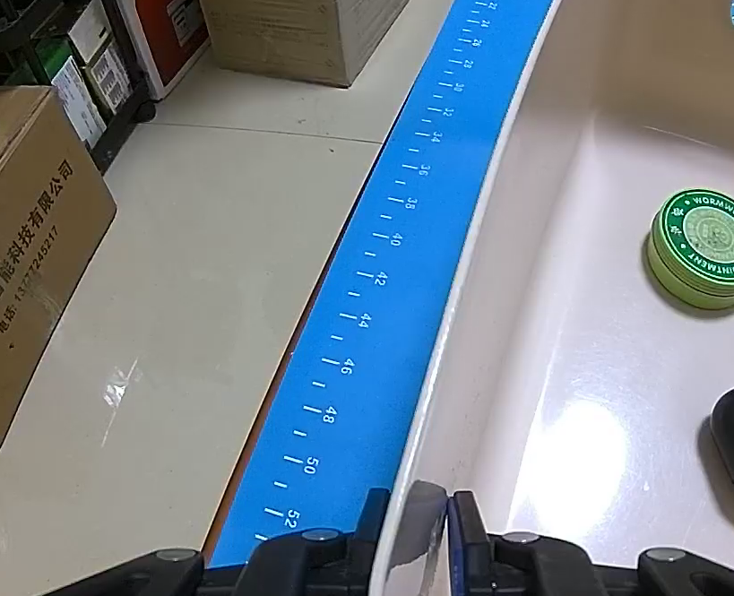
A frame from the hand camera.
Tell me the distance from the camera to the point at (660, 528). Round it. approx. 20 centimeters
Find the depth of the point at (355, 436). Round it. approx. 23 centimeters
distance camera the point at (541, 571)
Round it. approx. 8 centimeters
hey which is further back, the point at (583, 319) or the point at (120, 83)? the point at (120, 83)
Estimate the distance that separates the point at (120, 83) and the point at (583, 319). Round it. approx. 89 centimeters
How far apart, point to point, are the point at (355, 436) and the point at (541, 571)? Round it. approx. 15 centimeters
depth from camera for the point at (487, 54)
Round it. approx. 33 centimeters
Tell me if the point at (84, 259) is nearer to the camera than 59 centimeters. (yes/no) no
